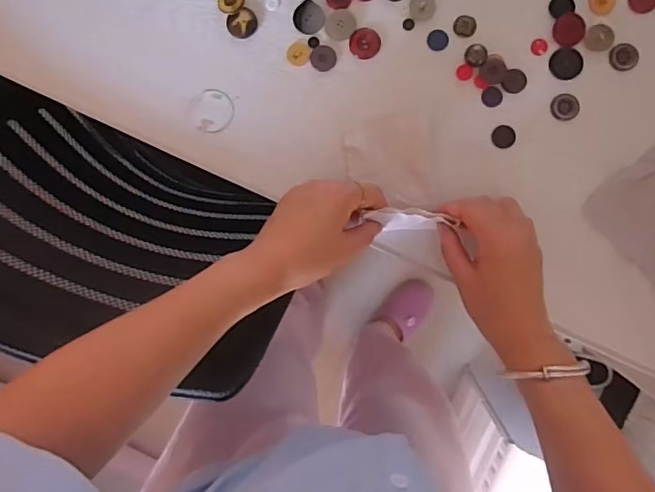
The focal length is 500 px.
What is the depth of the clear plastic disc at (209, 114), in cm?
48.2
